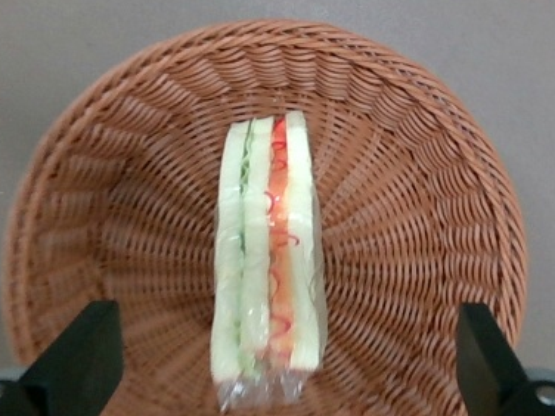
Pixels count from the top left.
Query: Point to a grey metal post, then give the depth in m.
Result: grey metal post not visible
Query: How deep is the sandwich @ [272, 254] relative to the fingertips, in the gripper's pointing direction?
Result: 0.105m
